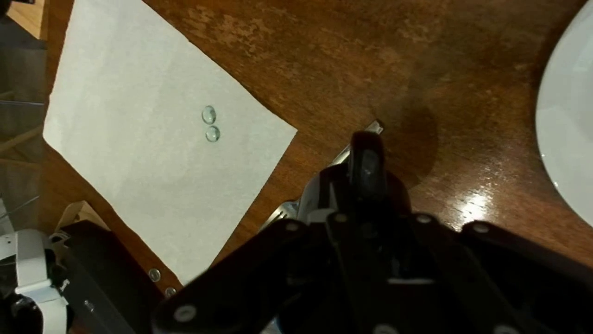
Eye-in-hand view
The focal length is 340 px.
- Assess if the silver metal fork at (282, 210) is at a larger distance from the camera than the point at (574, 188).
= yep
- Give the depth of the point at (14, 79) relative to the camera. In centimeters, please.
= 205
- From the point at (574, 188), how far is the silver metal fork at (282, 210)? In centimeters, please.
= 26
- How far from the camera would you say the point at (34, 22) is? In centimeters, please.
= 47
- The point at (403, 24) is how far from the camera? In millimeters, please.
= 287
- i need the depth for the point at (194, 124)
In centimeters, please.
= 40
